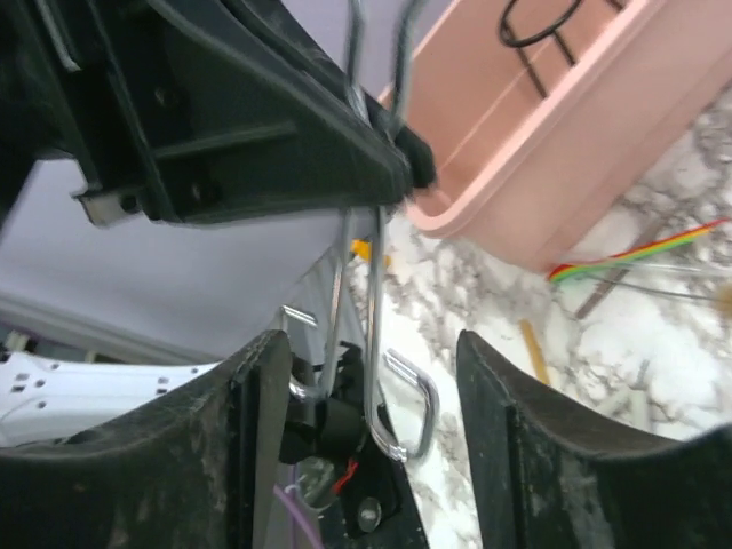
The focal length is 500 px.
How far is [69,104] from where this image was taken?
0.485 feet

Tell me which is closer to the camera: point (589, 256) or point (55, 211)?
point (589, 256)

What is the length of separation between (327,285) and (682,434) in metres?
0.48

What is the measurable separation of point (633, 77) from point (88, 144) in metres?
0.32

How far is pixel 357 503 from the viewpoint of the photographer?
0.49 meters

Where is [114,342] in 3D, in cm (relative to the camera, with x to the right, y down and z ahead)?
(-35.5, 9.7, 71.8)

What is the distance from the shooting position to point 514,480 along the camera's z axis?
0.08 m

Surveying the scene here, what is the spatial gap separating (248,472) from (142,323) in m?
0.70

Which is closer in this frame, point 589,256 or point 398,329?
point 589,256

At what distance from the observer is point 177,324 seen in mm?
759

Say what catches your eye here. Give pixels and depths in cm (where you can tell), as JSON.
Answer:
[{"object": "black wire ring", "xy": [542, 23]}, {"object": "pink tub", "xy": [588, 114], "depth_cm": 32.2}]

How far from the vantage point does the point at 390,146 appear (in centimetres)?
12.9

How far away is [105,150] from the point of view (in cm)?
15.7

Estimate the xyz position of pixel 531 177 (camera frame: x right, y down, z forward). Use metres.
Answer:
(0.114, -0.066, 0.336)

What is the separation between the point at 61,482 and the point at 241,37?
11.8cm

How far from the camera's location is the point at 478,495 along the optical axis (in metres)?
0.11

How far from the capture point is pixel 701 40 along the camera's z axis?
326 mm

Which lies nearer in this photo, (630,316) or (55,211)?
(630,316)
